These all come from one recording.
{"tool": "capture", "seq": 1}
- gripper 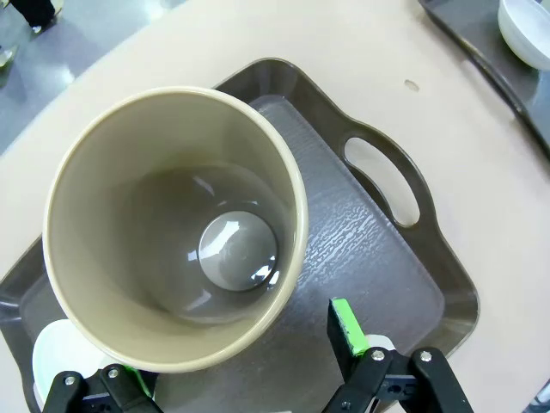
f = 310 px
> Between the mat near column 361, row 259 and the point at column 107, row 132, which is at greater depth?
the mat near column 361, row 259
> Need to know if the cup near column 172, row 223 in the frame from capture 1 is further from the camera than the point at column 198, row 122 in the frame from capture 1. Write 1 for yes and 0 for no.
1
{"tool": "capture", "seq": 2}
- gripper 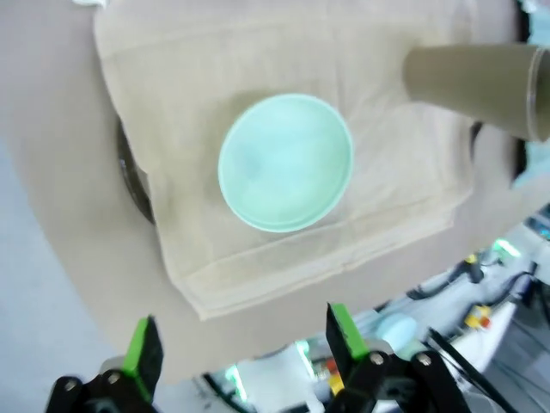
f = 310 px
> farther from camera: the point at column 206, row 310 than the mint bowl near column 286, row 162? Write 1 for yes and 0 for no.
1
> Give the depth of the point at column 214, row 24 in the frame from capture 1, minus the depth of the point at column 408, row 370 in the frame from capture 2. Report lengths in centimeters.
20 cm
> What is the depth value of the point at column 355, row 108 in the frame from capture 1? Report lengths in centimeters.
26 cm
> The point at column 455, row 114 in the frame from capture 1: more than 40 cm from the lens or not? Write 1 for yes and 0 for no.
0
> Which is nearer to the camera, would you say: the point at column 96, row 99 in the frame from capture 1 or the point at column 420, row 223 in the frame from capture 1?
the point at column 420, row 223 in the frame from capture 1
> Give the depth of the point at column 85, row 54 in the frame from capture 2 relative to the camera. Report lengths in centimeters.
20 cm
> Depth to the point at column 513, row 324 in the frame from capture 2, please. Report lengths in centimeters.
274 cm
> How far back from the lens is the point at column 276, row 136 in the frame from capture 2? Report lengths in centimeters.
26 cm
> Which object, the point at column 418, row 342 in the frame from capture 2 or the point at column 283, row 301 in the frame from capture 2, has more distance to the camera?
the point at column 418, row 342 in the frame from capture 2
